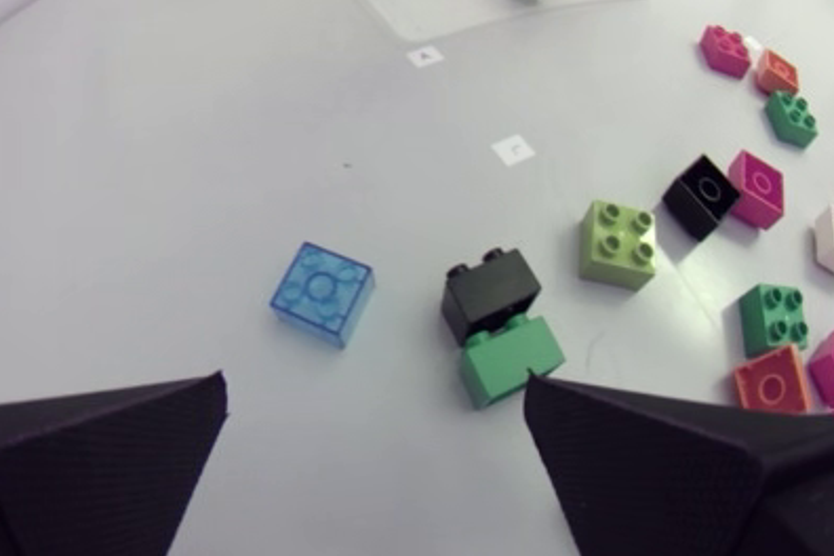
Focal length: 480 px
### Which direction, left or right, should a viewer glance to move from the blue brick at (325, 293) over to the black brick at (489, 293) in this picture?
Right

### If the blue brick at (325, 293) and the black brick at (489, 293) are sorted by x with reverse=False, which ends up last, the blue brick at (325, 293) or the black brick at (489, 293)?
The black brick

